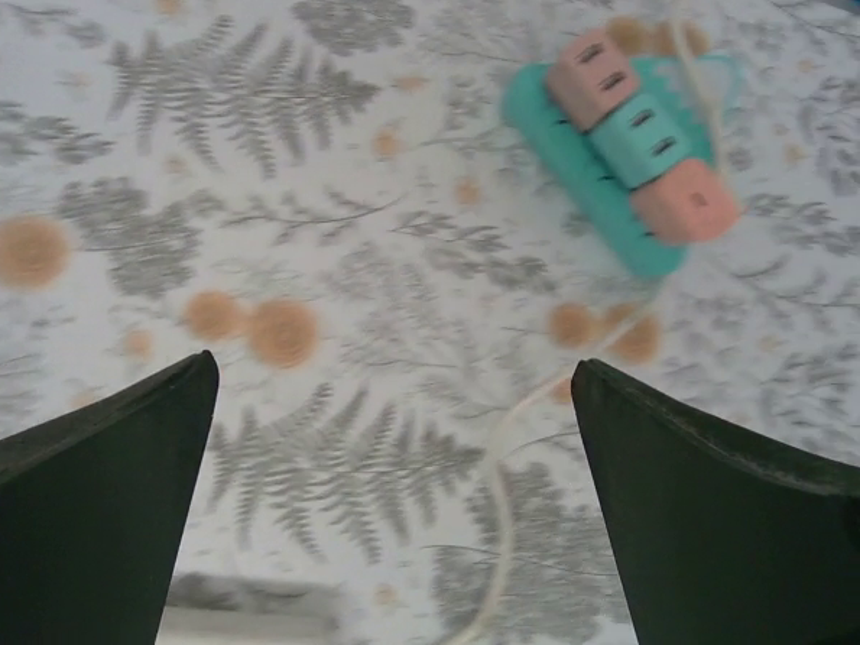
(1) how much to nudge the hand left or right for the teal socket block at (557, 154)
(in centimeters)
Solution: 9.6 right
(2) Give the depth of the teal socket block at (557, 154) relative to the camera. (in centimeters)
Solution: 34.4
